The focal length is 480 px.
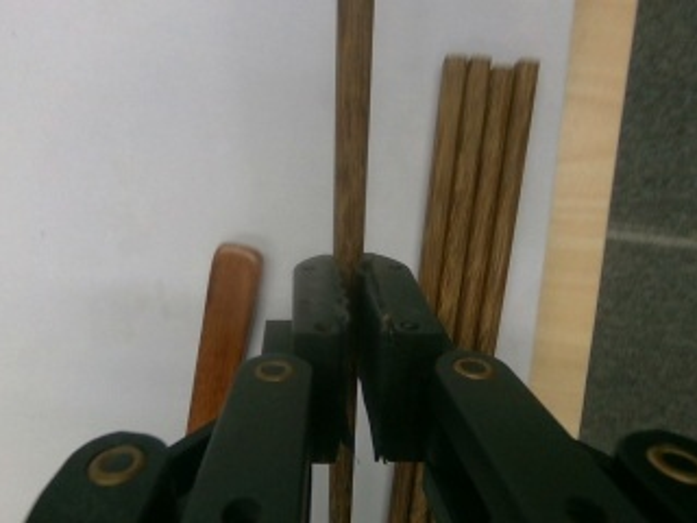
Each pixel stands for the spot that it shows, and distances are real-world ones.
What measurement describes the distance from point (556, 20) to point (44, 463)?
0.735 ft

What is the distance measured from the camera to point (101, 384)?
0.154 metres

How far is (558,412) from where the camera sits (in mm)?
177

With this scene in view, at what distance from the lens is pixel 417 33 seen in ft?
0.500

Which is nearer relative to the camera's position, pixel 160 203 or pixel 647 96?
pixel 160 203

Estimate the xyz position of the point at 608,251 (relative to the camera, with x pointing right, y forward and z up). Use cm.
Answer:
(43.5, 83.6, 1.6)

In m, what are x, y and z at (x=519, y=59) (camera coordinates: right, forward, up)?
(0.052, 0.150, 0.062)

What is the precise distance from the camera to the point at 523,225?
155 mm

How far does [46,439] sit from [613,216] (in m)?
0.884

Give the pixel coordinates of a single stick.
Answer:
(351, 120)

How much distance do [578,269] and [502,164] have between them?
0.176 feet

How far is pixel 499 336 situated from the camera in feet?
0.510

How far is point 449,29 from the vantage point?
0.153m

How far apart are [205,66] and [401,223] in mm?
82

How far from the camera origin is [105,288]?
153mm

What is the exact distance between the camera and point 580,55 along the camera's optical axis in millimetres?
173

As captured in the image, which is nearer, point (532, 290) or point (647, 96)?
point (532, 290)
